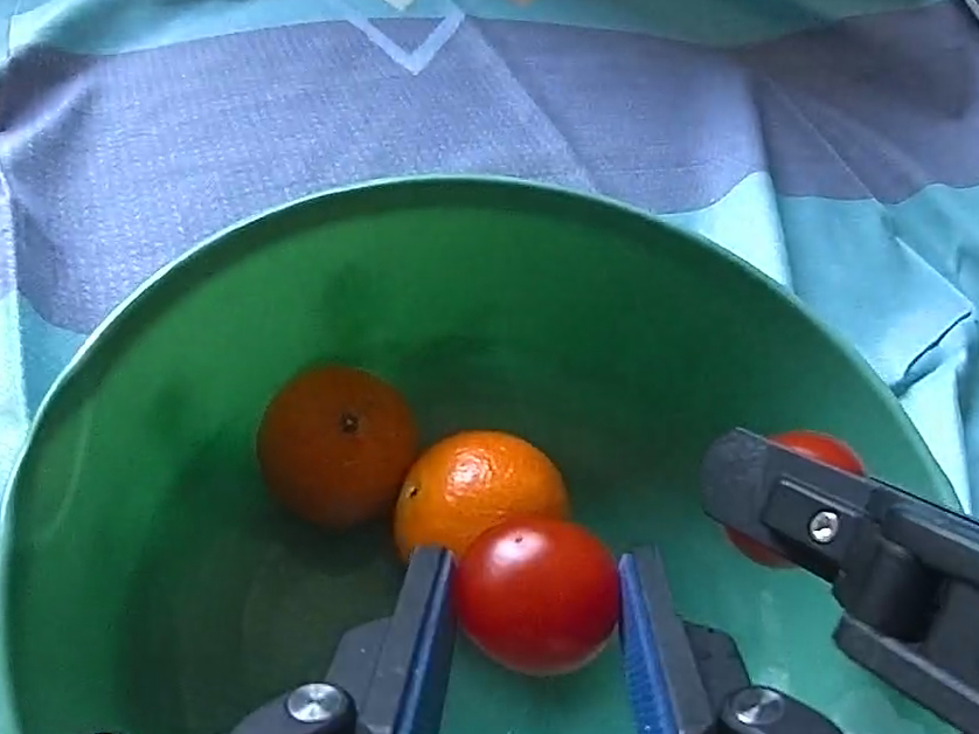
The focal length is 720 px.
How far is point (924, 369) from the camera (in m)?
0.314
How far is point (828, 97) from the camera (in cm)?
45.9
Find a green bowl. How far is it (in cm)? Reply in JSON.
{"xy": [124, 444], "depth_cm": 13.5}
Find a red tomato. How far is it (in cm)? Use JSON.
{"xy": [536, 596], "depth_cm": 11.5}
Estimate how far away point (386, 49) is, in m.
0.320
